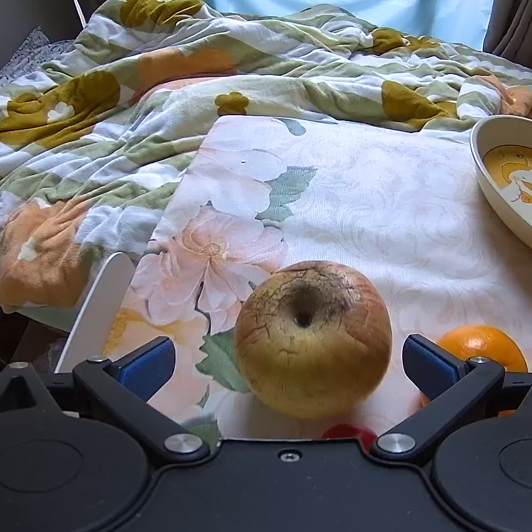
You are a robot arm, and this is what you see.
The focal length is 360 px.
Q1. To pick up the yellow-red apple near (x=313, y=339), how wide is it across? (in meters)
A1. around 0.067 metres

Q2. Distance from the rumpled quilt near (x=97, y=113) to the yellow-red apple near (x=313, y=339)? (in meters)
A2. around 0.820 metres

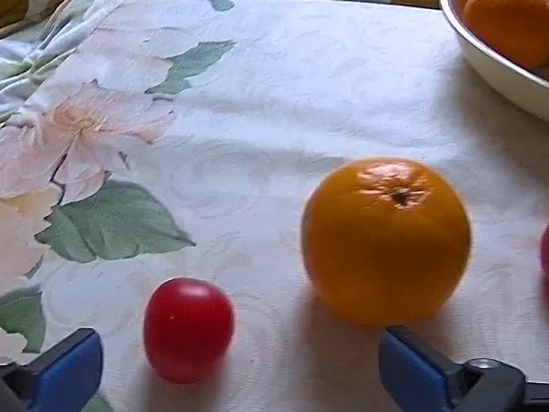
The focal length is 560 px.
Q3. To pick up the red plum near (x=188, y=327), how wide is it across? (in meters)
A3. around 0.029 metres

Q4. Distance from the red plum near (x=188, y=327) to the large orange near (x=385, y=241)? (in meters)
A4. around 0.065 metres

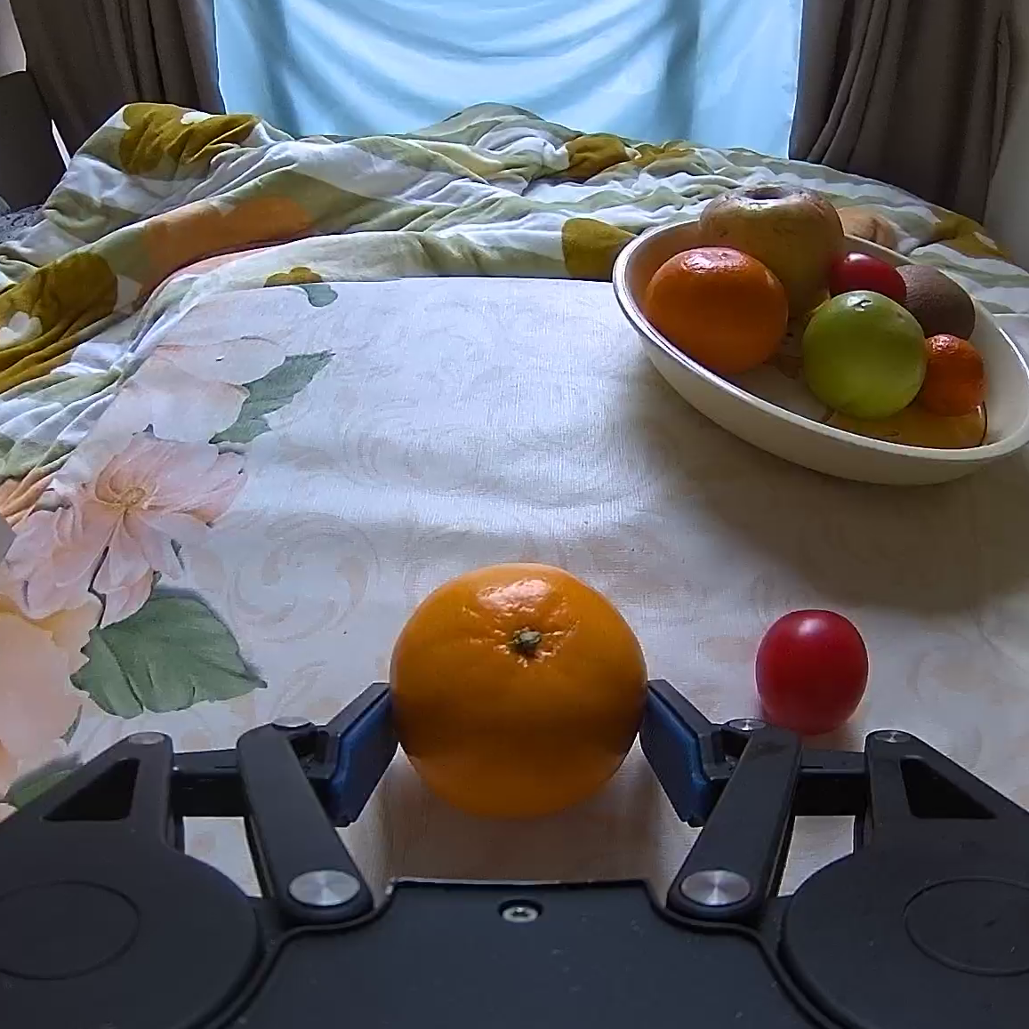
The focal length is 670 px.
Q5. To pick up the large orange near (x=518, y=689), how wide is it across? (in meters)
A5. around 0.052 metres

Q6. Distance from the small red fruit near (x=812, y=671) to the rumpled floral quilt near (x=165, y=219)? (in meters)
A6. around 0.909 metres

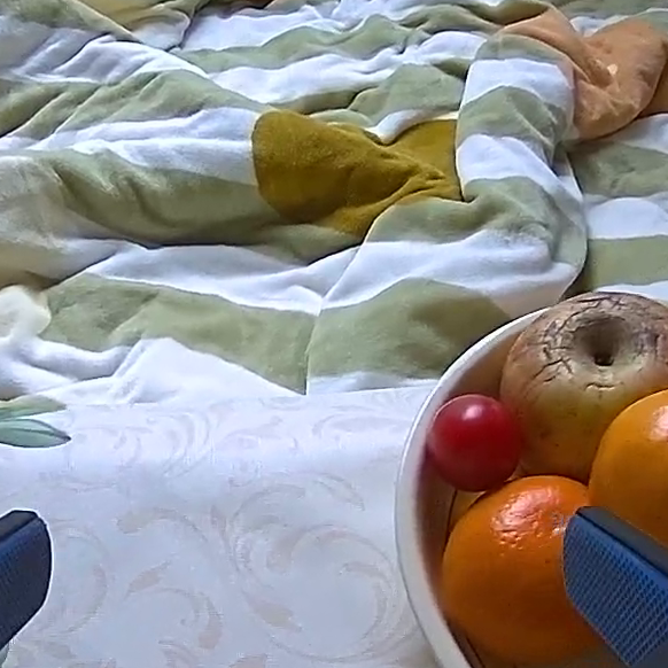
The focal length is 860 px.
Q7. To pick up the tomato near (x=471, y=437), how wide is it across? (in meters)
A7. around 0.030 metres

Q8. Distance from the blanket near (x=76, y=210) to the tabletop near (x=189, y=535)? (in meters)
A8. around 0.426 metres

